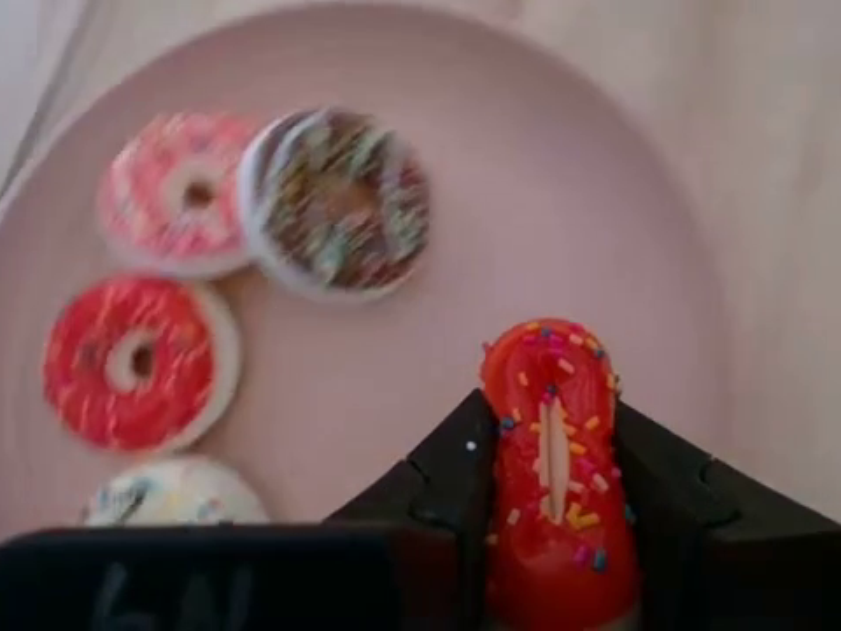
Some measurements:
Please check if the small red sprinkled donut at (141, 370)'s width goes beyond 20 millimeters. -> yes
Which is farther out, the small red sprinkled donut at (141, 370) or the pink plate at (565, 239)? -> Between the small red sprinkled donut at (141, 370) and the pink plate at (565, 239), the one lying at greater depth is the pink plate.
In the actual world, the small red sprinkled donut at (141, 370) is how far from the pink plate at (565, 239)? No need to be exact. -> The pink plate at (565, 239) lies at a distance from the small red sprinkled donut at (141, 370) of about 4 inches.
